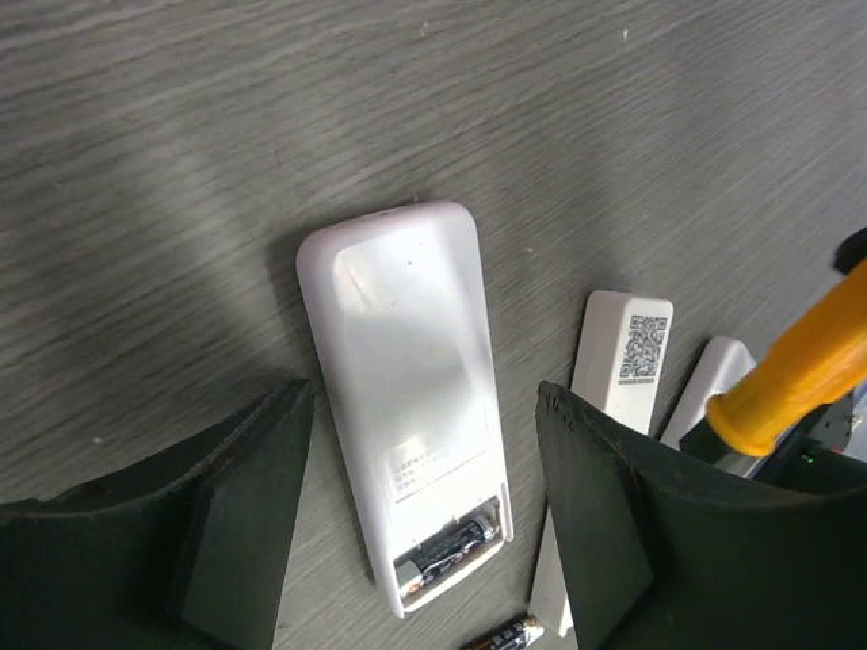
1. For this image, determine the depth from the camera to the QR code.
Roughly 21.4 centimeters from the viewpoint.
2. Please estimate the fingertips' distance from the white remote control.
It measures 0.9 centimeters.
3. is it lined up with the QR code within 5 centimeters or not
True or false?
False.
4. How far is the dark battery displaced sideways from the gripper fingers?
Roughly 0.8 centimeters to the right for the dark battery.
